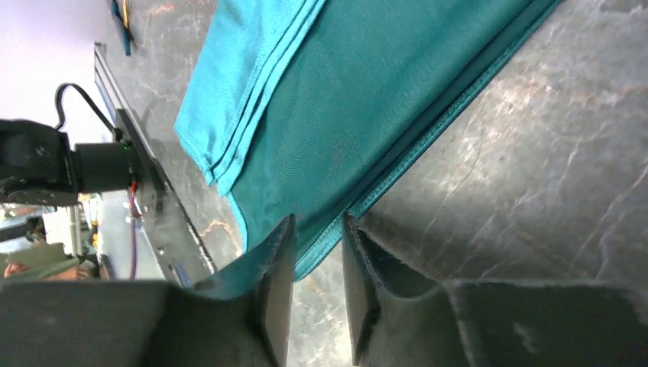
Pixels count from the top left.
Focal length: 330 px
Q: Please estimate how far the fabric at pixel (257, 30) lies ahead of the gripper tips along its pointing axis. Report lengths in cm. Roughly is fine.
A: Looks like 11 centimetres.
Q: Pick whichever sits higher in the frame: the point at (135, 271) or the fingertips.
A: In the frame, the fingertips appear higher than the point at (135, 271).
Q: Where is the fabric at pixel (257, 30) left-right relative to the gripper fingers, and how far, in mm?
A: 35 millimetres to the left, roughly.
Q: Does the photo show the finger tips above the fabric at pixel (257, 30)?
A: No.
